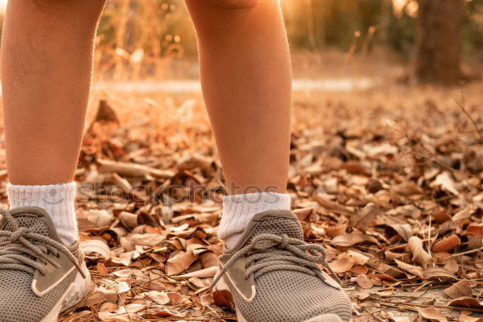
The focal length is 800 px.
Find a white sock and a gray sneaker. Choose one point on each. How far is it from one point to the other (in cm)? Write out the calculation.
White sock: pixel (50, 204), depth: about 77.9 cm
Gray sneaker: pixel (16, 284), depth: about 73.2 cm
Gap across the image: about 7.7 cm
Depth gap = 77.9 - 73.2 = 4.7 cm
Straight-line distance = sqrt(gap across the image^2 + depth gap^2) = sqrt(7.7^2 + 4.7^2) = 9.0 cm
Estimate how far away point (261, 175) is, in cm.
78.6
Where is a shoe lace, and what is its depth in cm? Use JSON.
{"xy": [278, 256], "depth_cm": 76.1}
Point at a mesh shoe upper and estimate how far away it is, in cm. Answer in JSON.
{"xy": [9, 279], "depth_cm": 73.5}
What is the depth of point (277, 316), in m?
0.704
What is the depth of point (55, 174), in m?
0.778
